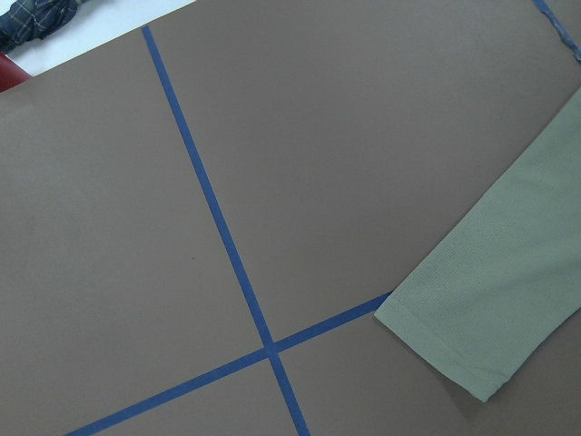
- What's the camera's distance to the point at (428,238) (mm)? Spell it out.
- Four hundred four millimetres
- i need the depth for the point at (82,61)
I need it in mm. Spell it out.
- Four hundred ninety-eight millimetres
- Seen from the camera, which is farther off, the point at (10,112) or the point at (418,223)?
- The point at (10,112)
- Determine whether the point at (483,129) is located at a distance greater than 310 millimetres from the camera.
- Yes
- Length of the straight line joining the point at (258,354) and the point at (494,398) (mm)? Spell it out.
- Two hundred twelve millimetres
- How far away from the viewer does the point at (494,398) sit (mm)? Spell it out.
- Three hundred sixty-seven millimetres
